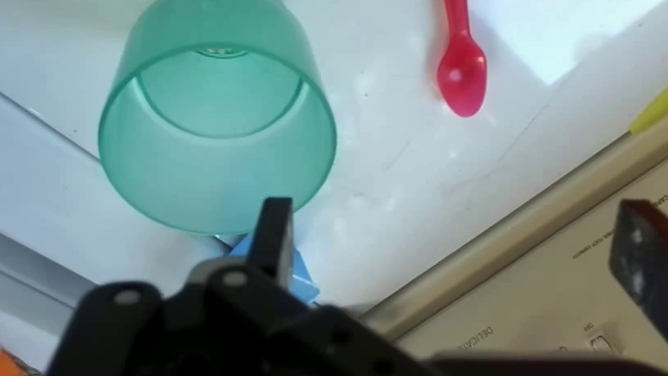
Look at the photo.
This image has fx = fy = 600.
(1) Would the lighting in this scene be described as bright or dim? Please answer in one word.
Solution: Bright
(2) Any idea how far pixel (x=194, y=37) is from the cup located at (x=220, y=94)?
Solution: 9.2 centimetres.
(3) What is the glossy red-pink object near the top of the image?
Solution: It is a spoon.
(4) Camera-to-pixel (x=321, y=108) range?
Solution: 23.9 centimetres.
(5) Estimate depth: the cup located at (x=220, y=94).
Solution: 29.4 centimetres.
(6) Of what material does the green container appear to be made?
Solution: Translucent plastic
